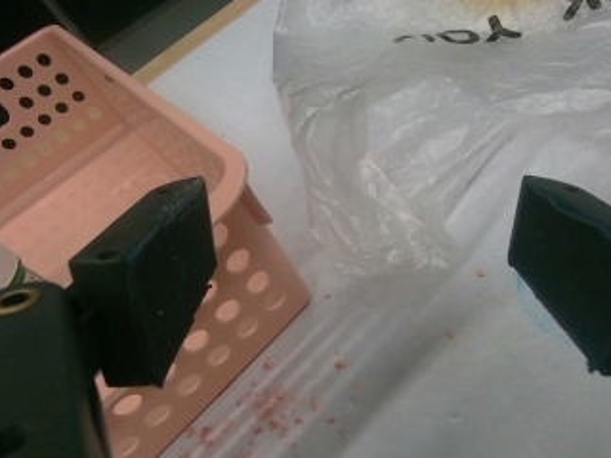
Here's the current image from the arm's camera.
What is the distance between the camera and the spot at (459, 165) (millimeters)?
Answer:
The camera is 203 millimeters from the spot at (459, 165).
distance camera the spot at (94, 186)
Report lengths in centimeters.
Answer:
The spot at (94, 186) sits about 32.1 centimeters away.
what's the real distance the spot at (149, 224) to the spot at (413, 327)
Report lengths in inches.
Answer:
It's about 4.6 inches.
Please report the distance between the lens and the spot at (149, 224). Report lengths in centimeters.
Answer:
I'd estimate 8.2 centimeters.
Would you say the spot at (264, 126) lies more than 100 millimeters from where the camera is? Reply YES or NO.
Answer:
YES
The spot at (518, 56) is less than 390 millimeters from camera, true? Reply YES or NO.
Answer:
YES
